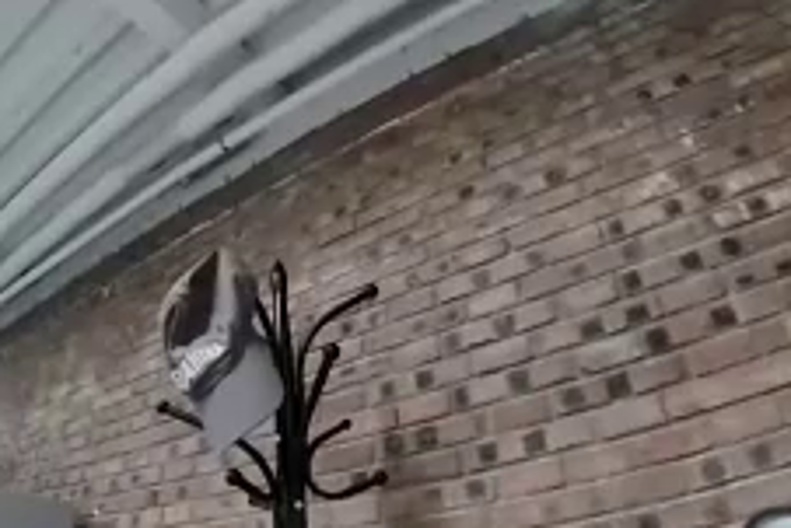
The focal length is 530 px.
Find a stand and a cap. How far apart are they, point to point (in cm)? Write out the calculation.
Stand: at (281, 491), depth ≈ 73.0 cm
Cap: at (218, 358), depth ≈ 63.5 cm
Offset in the image plane ≈ 20.7 cm
Depth offset = 73.0 − 63.5 = 9.5 cm
Distance = √(offset in the image plane² + depth offset²) = √(20.7² + 9.5²) = 22.8 cm
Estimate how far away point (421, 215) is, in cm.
126.5
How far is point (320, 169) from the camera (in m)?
1.55
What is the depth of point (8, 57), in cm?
159.7
